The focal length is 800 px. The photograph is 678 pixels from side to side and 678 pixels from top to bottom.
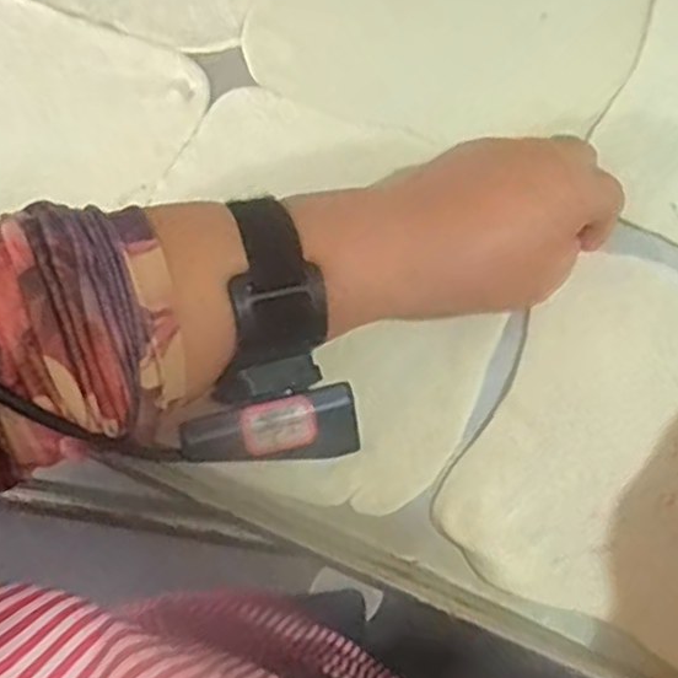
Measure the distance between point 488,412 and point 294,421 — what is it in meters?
0.11

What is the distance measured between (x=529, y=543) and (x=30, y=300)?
23.9 cm

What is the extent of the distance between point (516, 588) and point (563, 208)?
0.561 feet

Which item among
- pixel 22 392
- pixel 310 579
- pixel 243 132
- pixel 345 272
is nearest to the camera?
pixel 22 392

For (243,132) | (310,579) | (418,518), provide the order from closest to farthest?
(418,518) → (243,132) → (310,579)

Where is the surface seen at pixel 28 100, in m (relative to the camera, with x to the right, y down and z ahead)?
(-0.171, -0.131, 0.451)

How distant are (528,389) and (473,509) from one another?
6.3 cm

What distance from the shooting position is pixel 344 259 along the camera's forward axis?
0.31 meters

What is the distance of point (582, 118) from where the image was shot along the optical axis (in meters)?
0.42

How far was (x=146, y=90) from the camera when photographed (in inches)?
17.43

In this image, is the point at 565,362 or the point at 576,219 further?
the point at 565,362

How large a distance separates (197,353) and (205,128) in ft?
0.60

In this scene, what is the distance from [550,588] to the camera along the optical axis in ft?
1.18

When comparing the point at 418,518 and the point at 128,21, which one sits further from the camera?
the point at 128,21

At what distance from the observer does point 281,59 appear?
44.6cm

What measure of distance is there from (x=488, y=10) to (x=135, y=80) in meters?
0.20

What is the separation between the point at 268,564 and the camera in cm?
109.4

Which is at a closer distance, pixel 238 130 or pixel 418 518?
pixel 418 518

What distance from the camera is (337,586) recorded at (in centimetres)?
113.6

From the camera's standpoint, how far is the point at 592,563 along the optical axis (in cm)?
36.0

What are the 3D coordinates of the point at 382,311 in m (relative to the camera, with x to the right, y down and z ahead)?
(0.017, -0.011, 0.316)

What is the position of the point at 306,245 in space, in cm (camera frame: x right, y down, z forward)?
(-1.2, -3.5, 30.2)

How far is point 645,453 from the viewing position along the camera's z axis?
37.3 centimetres
